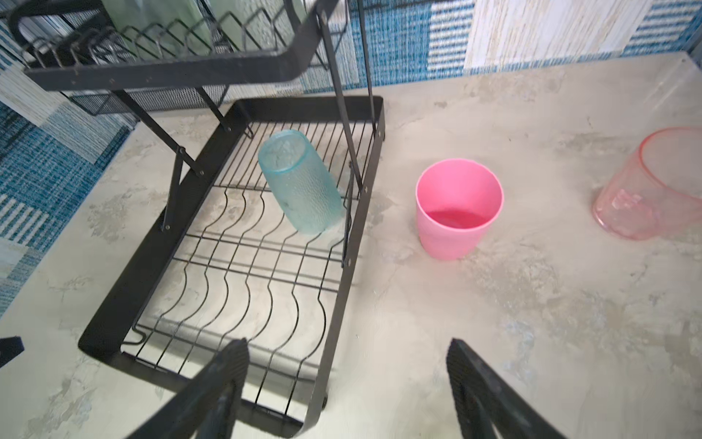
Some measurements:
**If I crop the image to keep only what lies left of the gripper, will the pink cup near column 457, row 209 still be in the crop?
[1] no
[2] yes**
[1]

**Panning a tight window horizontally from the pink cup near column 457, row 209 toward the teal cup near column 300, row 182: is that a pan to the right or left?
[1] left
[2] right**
[1]

